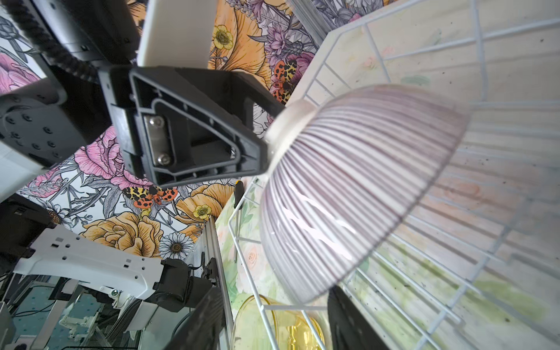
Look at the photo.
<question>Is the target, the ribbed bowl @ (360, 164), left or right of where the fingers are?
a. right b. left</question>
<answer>a.</answer>
